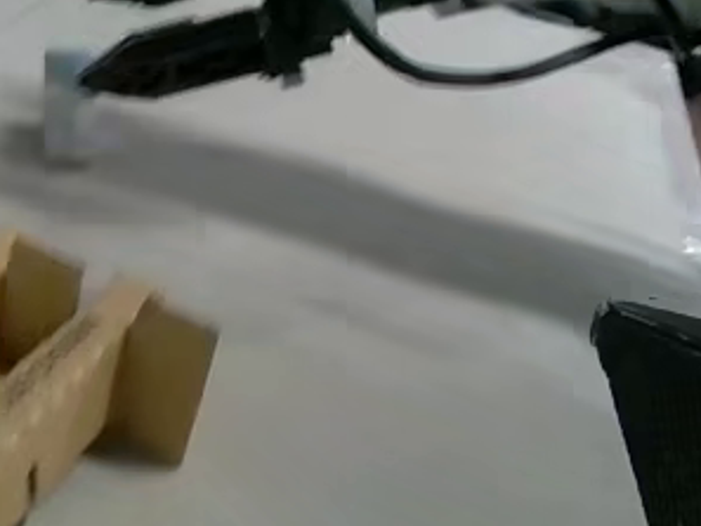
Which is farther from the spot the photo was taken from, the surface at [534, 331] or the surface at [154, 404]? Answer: the surface at [534, 331]
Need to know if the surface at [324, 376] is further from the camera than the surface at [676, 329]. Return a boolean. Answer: true
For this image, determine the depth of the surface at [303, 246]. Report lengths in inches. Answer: 14.7 inches
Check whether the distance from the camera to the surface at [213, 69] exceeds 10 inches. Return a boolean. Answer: true
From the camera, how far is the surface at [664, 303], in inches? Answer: 15.9 inches
